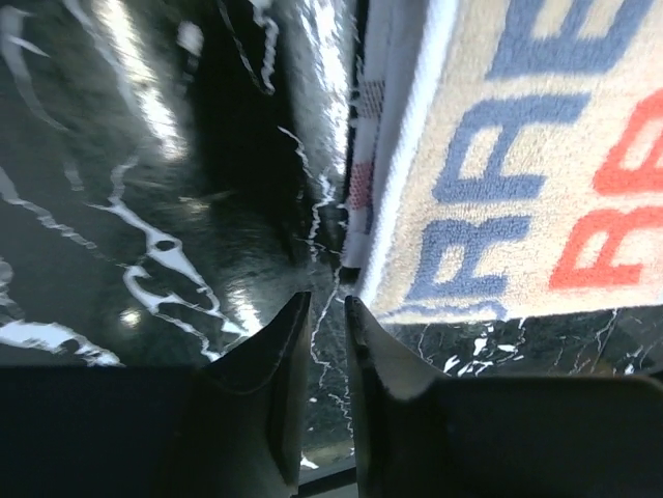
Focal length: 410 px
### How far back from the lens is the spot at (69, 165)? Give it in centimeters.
The depth is 11.4 centimeters.

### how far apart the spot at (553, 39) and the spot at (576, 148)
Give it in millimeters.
Around 38 millimeters.

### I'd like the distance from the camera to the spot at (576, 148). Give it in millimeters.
The depth is 125 millimeters.

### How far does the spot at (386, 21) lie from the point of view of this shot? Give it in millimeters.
Approximately 107 millimeters.

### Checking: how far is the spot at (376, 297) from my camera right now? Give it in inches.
The depth is 6.0 inches.

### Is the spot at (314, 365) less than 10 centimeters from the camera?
no

